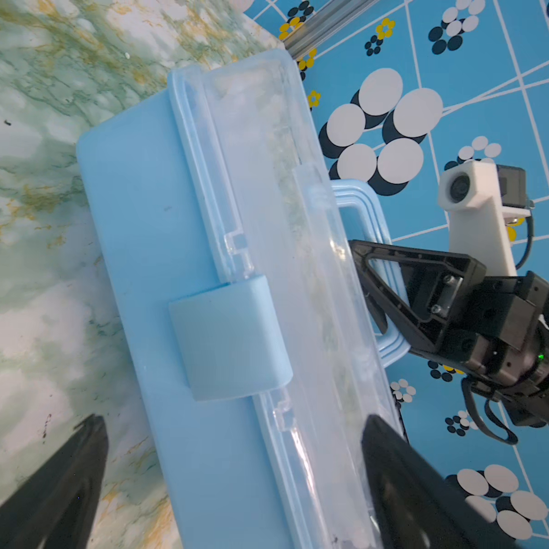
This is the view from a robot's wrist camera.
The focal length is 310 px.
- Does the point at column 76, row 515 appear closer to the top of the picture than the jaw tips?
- no
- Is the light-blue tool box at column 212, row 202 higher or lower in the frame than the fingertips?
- higher
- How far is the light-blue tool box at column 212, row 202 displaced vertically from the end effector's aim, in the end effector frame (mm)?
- 50 mm up
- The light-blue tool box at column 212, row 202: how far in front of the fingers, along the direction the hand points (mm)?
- around 56 mm
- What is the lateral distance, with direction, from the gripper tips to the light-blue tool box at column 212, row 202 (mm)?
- 7 mm left
